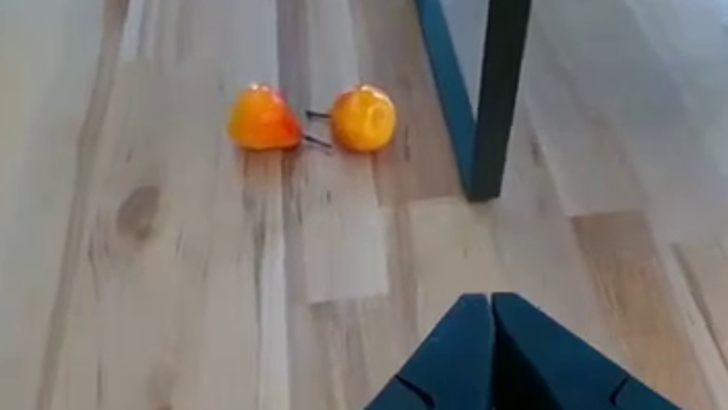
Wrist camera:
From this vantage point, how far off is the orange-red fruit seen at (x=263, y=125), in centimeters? 32.0cm
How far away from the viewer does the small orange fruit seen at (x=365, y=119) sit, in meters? 0.322m
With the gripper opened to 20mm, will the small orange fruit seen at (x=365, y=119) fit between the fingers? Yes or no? no
